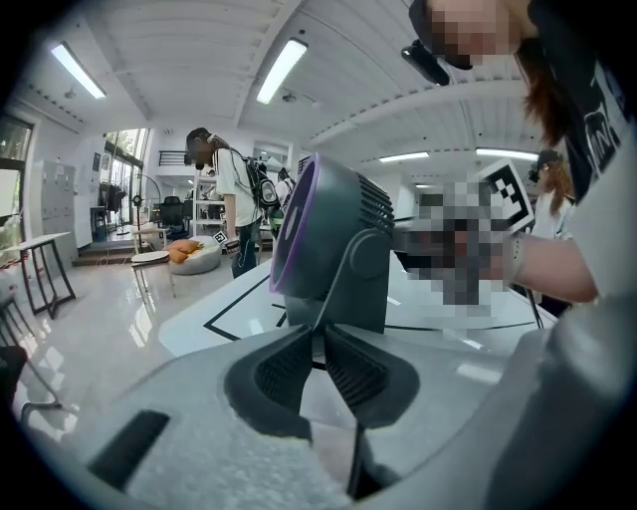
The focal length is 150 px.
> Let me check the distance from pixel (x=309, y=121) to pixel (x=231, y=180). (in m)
About 2.85 meters apart.
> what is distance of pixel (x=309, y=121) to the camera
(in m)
About 2.54 meters.
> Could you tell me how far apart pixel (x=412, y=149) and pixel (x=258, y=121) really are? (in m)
~3.66 meters
